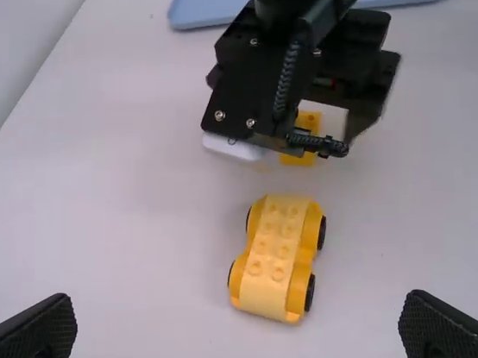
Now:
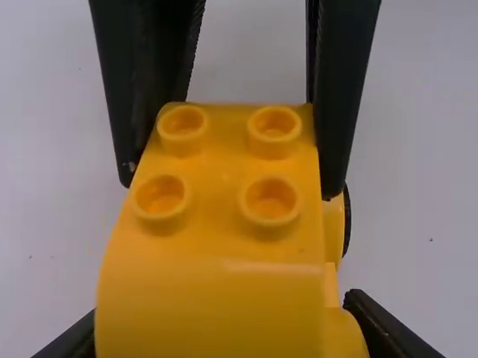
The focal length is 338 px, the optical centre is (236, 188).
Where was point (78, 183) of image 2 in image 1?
[223, 226]
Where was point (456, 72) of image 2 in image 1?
[420, 160]
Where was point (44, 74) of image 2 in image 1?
[195, 163]
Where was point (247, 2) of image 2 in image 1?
[302, 106]
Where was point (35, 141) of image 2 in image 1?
[200, 204]
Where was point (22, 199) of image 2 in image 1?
[200, 233]
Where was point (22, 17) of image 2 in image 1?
[175, 122]
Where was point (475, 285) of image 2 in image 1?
[398, 278]
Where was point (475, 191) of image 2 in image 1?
[411, 234]
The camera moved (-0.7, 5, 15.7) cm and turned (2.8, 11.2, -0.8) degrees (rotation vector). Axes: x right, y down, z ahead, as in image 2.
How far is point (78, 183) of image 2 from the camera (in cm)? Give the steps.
Match in image 1: (223, 226)
Lens distortion: small
Corrected for the turn = (223, 226) rotated by (-2.8, -11.2, 0.8) degrees = (154, 244)
Parallax in x = 154 - 78 = 76 px
Pixels from centre = 154 - 236 = -82 px
Depth = (focal length * move right - pixels from centre * move ahead) / parallax = (338 * (-0.7) - (-82) * 15.7) / 76 = (-236.6 - (-1287.4)) / 76 = 1050.8 / 76 = 13.8 cm
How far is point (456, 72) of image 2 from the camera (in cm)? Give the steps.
Match in image 1: (420, 160)
Lens distortion: small
Corrected for the turn = (420, 160) rotated by (-2.8, -11.2, 0.8) degrees = (342, 180)
Parallax in x = 342 - 456 = -114 px
Pixels from centre = 342 - 236 = 106 px
Depth = (focal length * move right - pixels from centre * move ahead) / parallax = (338 * (-0.7) - 106 * 15.7) / (-114) = (-236.6 - 1664.2) / (-114) = -1900.8 / (-114) = 16.7 cm
